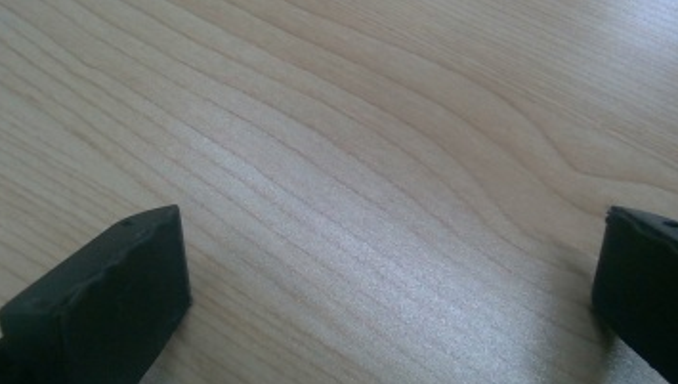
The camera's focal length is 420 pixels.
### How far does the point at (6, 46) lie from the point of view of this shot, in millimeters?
136 millimeters

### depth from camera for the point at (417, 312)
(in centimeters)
9.5 centimeters

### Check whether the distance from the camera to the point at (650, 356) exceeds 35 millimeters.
yes

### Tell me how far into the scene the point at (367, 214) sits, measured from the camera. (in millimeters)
106 millimeters

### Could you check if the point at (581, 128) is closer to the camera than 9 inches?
yes

